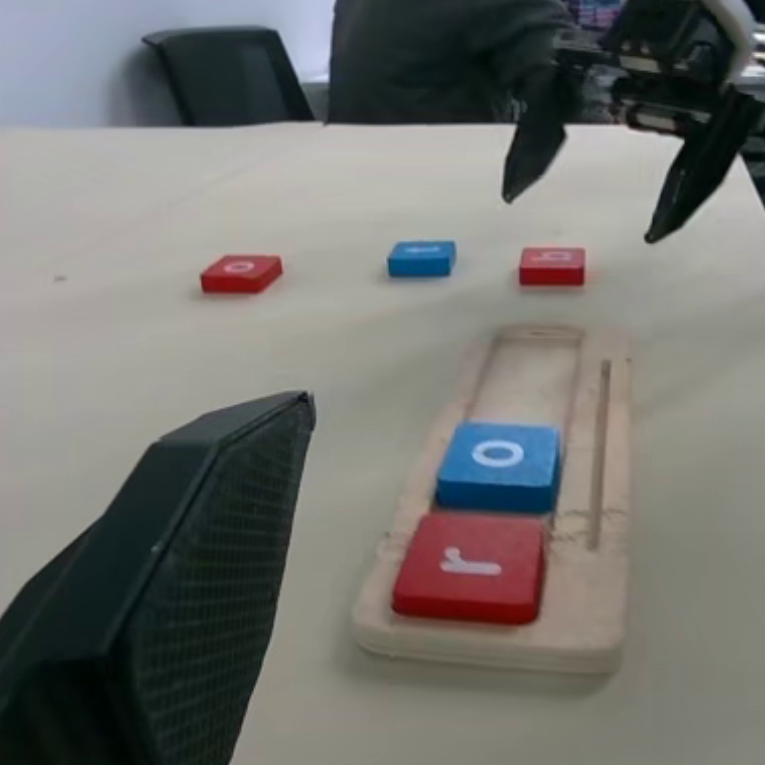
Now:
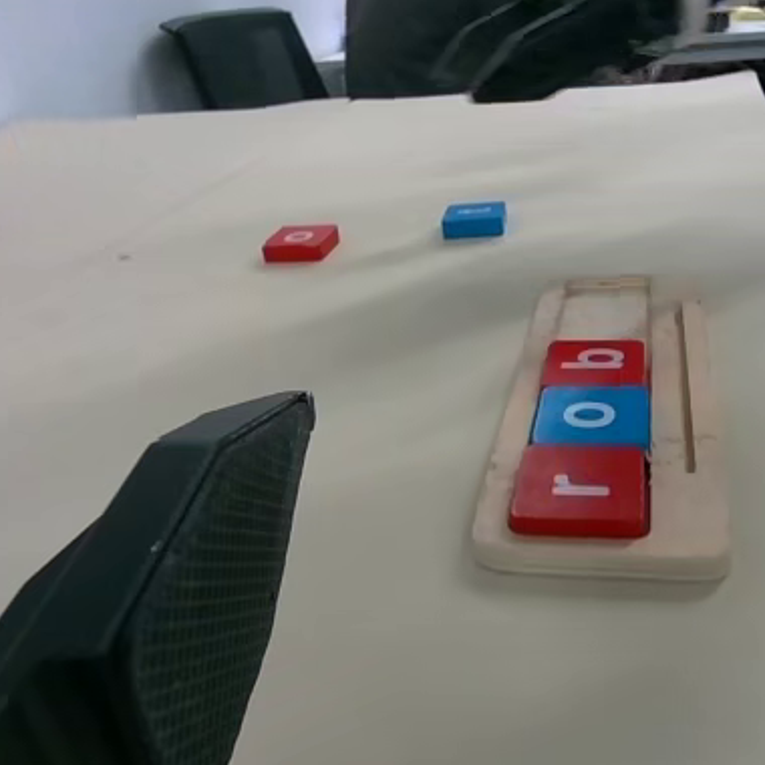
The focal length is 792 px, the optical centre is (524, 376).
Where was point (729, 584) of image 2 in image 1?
[617, 680]
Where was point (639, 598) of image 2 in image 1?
[519, 691]
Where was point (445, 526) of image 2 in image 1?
[331, 597]
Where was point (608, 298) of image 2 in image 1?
[542, 351]
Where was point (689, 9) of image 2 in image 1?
moved
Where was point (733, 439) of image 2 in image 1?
[647, 514]
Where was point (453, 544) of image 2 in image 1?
[335, 618]
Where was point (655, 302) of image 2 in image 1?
[584, 358]
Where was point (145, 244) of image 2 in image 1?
[86, 265]
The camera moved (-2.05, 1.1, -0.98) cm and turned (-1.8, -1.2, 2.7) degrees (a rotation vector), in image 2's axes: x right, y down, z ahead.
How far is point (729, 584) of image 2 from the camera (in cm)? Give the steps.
In image 1: (617, 680)
Lens distortion: small
Without the rotation = (617, 680) rotated by (1.8, 1.2, -2.7) degrees = (646, 648)
Parallax in x = 646 − 729 = -83 px
Pixels from centre = 646 − 524 = 122 px
Depth = (focal length × move right − pixels from centre × move ahead) ÷ parallax = (792 × (-2.05) − 122 × (-0.98)) ÷ (-83) = (-1623.6 − (-119.56)) ÷ (-83) = -1504.04 ÷ (-83) = 18.1 cm
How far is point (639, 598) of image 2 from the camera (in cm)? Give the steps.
In image 1: (519, 691)
Lens distortion: small
Without the rotation = (519, 691) rotated by (1.8, 1.2, -2.7) degrees = (550, 662)
Parallax in x = 550 − 639 = -89 px
Pixels from centre = 550 − 524 = 26 px
Depth = (focal length × move right − pixels from centre × move ahead) ÷ parallax = (792 × (-2.05) − 26 × (-0.98)) ÷ (-89) = (-1623.6 − (-25.48)) ÷ (-89) = -1598.12 ÷ (-89) = 18.0 cm
